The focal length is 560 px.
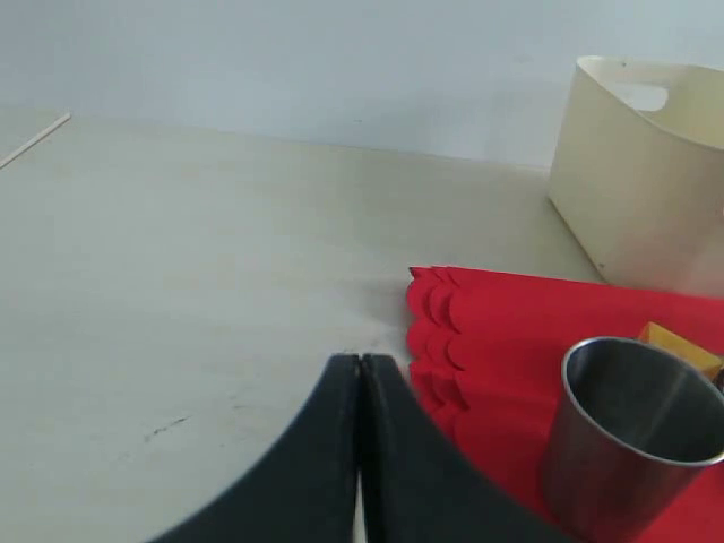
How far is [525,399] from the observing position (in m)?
0.324

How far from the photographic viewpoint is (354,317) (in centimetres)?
40.2

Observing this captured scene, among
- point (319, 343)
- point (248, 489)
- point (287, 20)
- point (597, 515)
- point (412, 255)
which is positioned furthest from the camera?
point (287, 20)

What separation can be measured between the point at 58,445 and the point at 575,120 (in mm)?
481

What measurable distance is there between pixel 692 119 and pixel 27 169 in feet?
2.211

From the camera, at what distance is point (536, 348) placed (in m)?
0.364

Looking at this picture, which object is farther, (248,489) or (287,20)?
(287,20)

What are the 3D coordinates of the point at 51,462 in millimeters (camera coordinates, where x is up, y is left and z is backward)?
(-109, 156, -285)

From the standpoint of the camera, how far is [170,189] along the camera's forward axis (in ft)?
1.768

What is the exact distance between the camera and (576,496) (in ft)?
0.806

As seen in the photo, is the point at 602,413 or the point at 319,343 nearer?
the point at 602,413

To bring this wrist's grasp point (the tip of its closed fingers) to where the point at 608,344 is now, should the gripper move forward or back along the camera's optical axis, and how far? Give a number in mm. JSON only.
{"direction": "forward", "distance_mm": 143}

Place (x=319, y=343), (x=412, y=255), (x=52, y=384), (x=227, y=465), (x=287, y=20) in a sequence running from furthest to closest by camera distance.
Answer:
(x=287, y=20)
(x=412, y=255)
(x=319, y=343)
(x=52, y=384)
(x=227, y=465)

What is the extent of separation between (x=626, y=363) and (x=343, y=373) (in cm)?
20.9

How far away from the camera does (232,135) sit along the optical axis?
667mm

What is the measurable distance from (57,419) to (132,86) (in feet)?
1.485

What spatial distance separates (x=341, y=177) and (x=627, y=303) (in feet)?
1.021

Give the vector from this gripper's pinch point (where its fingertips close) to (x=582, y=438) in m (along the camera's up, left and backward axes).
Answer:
(-0.048, -0.090, -0.113)

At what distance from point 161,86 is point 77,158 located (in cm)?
13.4

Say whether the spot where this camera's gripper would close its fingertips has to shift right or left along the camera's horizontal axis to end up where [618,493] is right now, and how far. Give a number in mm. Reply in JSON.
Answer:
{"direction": "right", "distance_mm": 103}

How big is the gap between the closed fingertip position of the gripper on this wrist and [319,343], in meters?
0.260

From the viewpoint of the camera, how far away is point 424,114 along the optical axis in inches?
25.52

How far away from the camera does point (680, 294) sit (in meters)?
0.423

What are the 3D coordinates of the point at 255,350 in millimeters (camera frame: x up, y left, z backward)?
(-68, 69, -365)

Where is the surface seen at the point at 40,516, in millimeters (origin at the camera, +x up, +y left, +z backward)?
(-126, 149, -261)

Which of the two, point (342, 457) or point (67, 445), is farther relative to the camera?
point (67, 445)

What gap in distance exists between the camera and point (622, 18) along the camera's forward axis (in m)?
0.579
